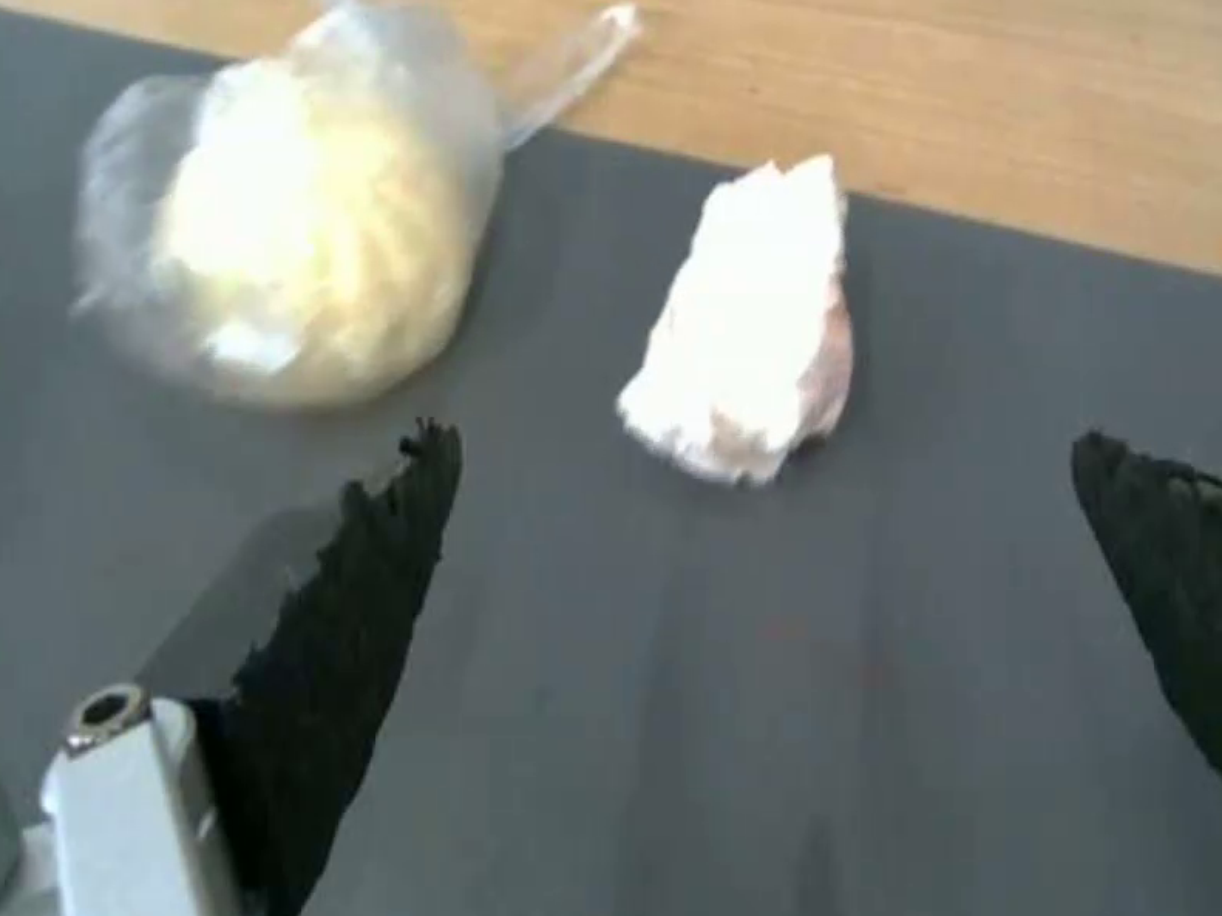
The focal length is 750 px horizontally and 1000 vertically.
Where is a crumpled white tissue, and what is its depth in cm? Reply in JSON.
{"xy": [748, 325], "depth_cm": 20.8}
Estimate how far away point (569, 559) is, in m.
0.203
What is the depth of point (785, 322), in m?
0.210
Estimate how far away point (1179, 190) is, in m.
0.315
